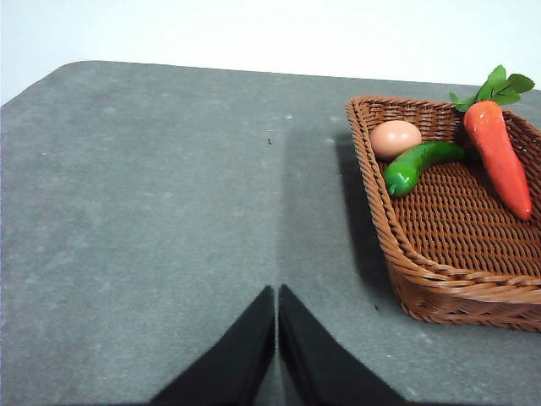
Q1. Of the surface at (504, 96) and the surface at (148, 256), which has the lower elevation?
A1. The surface at (148, 256) is lower.

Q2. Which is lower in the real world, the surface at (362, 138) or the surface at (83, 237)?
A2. The surface at (83, 237) is lower.

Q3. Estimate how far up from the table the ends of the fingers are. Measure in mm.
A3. I'd estimate 114 mm.

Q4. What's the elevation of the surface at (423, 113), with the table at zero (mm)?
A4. Its height is 52 mm.

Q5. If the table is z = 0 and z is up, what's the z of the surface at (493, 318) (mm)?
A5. Its height is 17 mm.

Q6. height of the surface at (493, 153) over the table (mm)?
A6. Its height is 46 mm.

